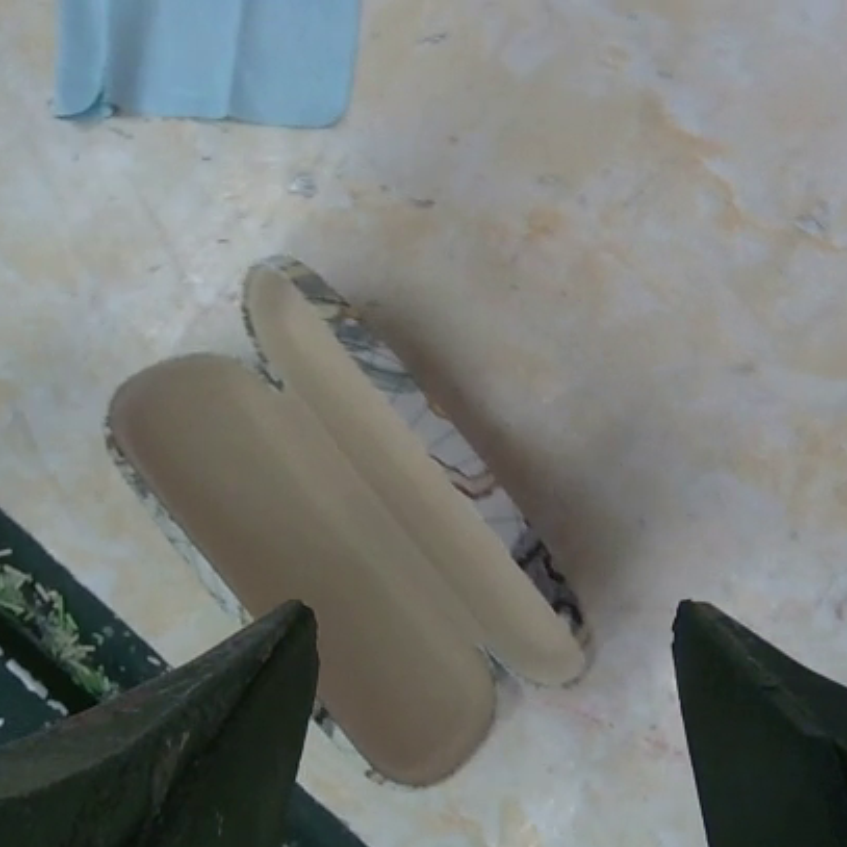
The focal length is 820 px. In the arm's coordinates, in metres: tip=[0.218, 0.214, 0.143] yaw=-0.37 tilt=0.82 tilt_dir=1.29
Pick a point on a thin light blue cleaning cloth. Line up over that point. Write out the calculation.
Thin light blue cleaning cloth: pixel (250, 61)
Where the gripper would land: (532, 561)
Error right in the image ≈ -0.100 m
Error up in the image ≈ 0.163 m
Image right, in the arm's axes = (cos(yaw), sin(yaw)) = (cos(-0.37), sin(-0.37)) = (0.932, -0.362)
Image up, in the arm's axes = (-sin(yaw), cos(yaw)) = (0.362, 0.932)
Move = error right × image right + error up × image up = -0.100 × (0.932, -0.362) + 0.163 × (0.362, 0.932) = (-0.034, 0.188) m
Target = tip + move = (0.218, 0.214) + (-0.034, 0.188) = (0.184, 0.402) m
Length of the move = √((-0.034)² + 0.188²) = 0.191 m
Lined up before the move (within 0.02 m)? 0.191 ≥ 0.02, so no
